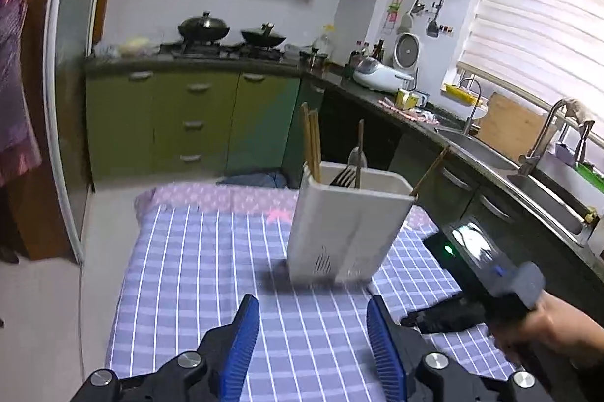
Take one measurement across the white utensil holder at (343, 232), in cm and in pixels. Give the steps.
True size ≈ 16.5 cm
Edge pixels: (338, 282), (362, 169)
Size in the image = sqrt((362 - 338)^2 + (282 - 169)^2) = 116 px
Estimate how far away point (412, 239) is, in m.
0.584
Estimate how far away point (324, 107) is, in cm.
155.6
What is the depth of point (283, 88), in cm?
169.0
